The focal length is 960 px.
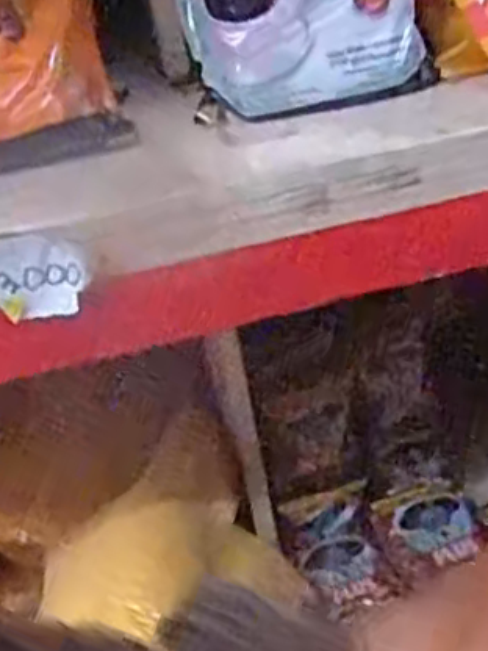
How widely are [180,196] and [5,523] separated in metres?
0.42

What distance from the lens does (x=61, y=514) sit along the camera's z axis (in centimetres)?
72.4

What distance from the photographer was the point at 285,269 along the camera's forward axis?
40.1cm

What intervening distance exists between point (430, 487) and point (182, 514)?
22.4cm

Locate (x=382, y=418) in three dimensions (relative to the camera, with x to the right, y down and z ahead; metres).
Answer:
(0.110, 0.073, 0.759)

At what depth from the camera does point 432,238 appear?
16.16 inches

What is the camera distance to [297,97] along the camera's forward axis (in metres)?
0.44

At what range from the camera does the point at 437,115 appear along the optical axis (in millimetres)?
436

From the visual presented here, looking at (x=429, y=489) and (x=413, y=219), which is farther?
(x=429, y=489)

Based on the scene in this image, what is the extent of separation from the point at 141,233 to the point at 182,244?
1.7 cm

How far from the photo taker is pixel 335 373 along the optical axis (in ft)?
2.34

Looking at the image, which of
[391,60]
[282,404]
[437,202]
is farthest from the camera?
[282,404]

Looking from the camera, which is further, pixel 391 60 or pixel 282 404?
pixel 282 404

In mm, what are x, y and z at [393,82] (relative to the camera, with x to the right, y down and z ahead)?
(72, -117, 451)

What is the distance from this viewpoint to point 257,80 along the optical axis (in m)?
0.44

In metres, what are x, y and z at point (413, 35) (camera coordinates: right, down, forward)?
(0.082, -0.140, 0.446)

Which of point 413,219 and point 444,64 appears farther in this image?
point 444,64

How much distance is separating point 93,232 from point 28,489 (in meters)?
0.38

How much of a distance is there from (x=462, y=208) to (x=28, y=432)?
0.40 metres

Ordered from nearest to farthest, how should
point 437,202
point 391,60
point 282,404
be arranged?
point 437,202
point 391,60
point 282,404

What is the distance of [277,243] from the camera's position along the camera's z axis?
0.40 m

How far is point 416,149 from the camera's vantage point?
0.39 metres

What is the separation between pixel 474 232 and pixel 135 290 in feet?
0.49
